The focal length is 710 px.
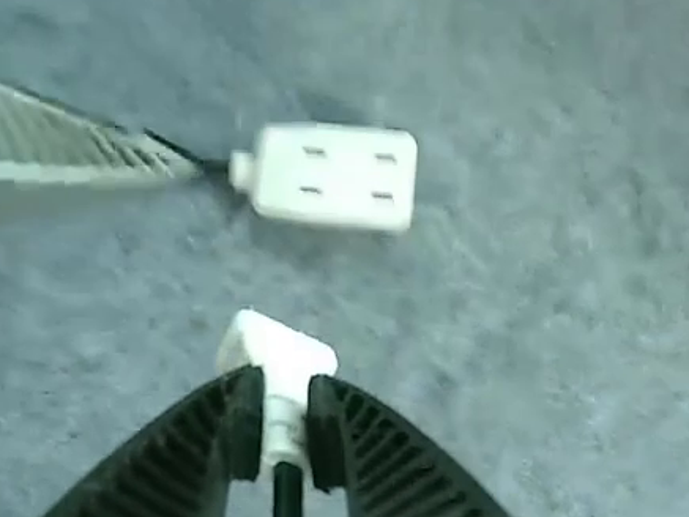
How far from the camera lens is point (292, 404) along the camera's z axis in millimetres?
124

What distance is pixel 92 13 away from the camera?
0.222 metres

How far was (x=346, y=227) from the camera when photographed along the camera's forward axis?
9.02 inches

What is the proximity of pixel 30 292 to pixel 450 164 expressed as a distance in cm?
13.8

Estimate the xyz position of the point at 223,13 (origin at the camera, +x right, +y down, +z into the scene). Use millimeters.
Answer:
(-39, -79, 229)

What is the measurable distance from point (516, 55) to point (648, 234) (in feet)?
0.251

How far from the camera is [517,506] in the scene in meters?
0.233

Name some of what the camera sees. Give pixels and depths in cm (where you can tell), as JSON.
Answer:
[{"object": "white outlet socket", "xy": [325, 175], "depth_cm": 21.4}, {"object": "white plug", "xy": [278, 349]}]

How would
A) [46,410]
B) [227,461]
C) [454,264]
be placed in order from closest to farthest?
[227,461]
[46,410]
[454,264]

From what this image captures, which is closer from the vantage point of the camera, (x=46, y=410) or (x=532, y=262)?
(x=46, y=410)

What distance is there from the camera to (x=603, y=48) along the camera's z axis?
250 millimetres

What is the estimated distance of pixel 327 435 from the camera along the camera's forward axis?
0.379 ft

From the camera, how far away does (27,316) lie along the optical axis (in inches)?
8.39

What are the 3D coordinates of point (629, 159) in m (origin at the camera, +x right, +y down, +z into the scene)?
(0.099, -0.034, 0.248)

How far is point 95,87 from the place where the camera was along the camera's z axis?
0.723 ft

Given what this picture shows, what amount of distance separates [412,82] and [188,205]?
84mm

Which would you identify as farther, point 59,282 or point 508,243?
point 508,243

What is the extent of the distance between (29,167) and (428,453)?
0.078 meters
